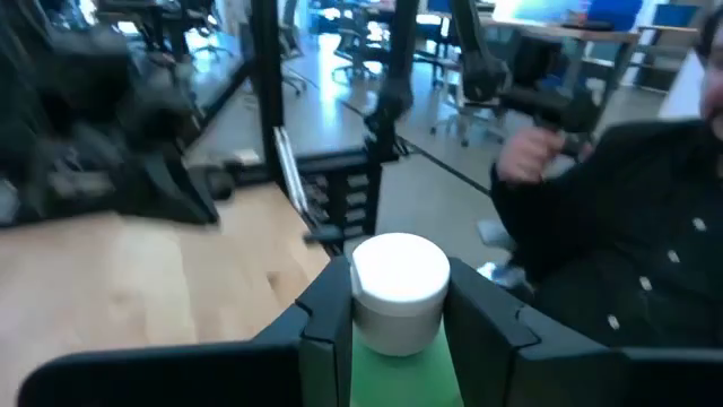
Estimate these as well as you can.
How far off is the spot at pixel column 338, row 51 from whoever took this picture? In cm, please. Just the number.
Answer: 494.0
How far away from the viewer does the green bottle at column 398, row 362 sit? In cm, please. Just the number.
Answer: 9.8
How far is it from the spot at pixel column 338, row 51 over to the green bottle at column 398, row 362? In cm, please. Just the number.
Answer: 531.1
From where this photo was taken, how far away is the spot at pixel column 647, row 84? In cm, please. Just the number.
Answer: 453.7
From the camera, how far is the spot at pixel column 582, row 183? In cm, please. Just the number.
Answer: 70.7
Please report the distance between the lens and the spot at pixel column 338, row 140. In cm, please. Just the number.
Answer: 308.9
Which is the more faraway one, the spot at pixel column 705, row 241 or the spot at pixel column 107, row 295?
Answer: spot at pixel column 705, row 241
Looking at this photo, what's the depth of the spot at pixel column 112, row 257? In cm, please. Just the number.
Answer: 48.6
